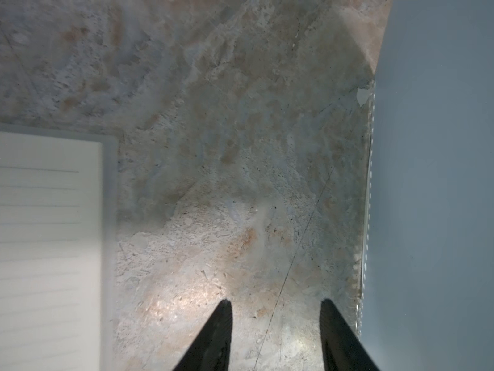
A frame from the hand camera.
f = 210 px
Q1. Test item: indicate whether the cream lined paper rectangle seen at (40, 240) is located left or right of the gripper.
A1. Aligning the TCP with the cream lined paper rectangle seen at (40, 240) requires a shift to the left.

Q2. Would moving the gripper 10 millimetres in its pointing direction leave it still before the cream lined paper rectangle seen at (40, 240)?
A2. Yes.

